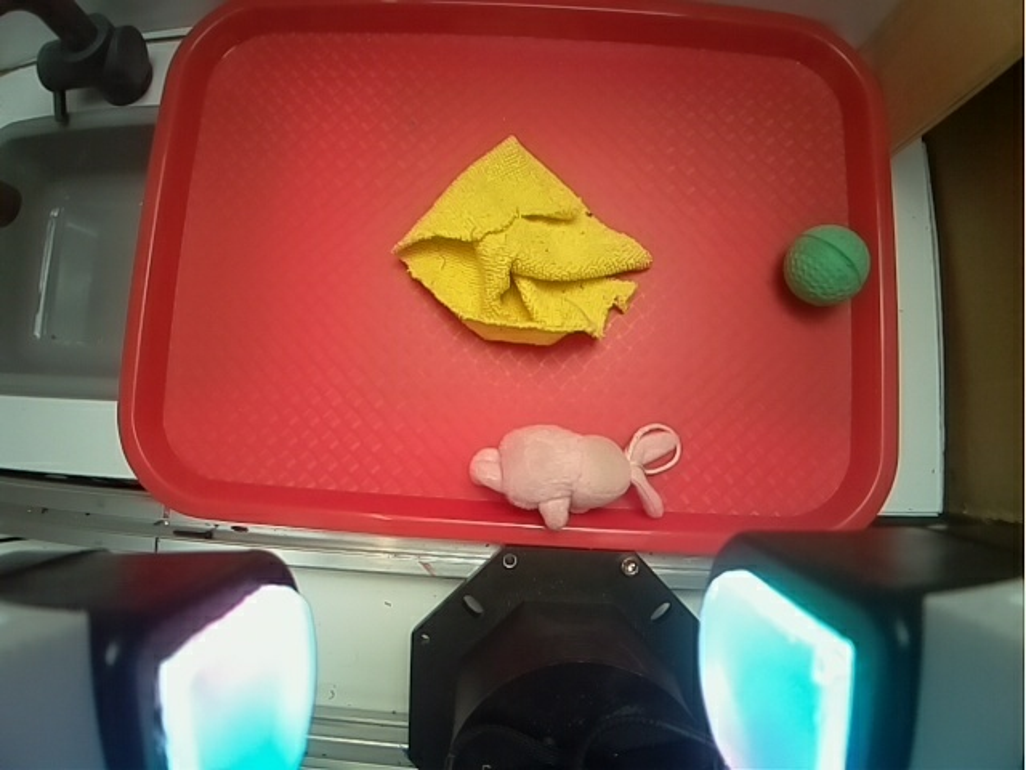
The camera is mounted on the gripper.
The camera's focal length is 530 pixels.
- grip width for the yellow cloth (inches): 4.6
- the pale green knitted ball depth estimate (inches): 10.2
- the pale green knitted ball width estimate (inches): 1.7
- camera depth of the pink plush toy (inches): 9.8
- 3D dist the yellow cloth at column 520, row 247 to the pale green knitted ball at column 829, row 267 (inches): 6.2
